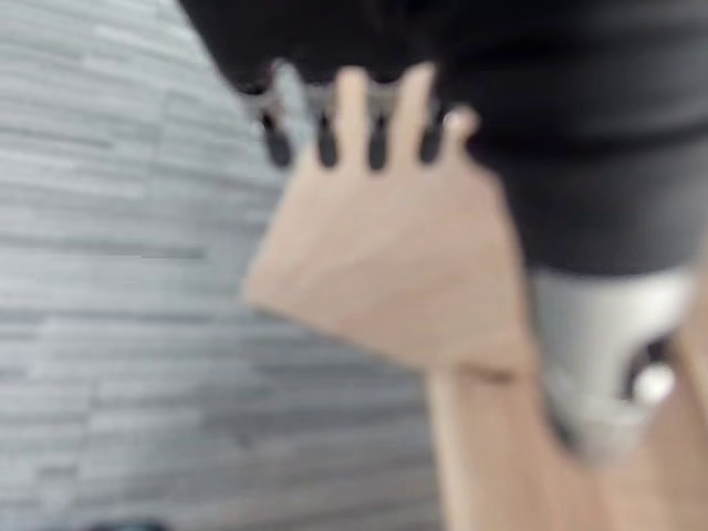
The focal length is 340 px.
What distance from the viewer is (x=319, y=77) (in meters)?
0.083

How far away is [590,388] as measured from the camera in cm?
12.2

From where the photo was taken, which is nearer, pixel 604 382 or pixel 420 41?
pixel 420 41

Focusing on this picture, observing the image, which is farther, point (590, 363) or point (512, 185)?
point (590, 363)

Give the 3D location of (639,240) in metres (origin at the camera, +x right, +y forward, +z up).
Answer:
(0.060, 0.075, 0.010)

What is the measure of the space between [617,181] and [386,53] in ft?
0.161

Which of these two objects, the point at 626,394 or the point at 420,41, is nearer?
the point at 420,41

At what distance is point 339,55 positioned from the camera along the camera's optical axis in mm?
72

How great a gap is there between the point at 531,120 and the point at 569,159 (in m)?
0.011

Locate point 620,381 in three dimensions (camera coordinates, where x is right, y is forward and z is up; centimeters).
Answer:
(7.8, 10.5, -2.9)

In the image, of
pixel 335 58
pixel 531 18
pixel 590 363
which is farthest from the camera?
pixel 590 363

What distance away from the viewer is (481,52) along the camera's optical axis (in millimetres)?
62

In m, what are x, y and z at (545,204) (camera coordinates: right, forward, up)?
(0.041, 0.076, 0.018)

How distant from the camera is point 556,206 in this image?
0.076 meters

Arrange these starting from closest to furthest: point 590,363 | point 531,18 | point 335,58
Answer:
point 531,18 → point 335,58 → point 590,363

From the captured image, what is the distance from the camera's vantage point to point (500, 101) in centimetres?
6.7

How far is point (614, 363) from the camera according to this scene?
95 millimetres

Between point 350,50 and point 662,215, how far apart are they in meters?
0.071

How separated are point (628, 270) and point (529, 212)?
0.088ft

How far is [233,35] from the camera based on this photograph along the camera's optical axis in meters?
0.070

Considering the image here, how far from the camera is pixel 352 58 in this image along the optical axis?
0.072m

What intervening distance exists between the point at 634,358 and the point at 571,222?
0.149 ft

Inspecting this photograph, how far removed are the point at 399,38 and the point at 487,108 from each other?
0.071ft
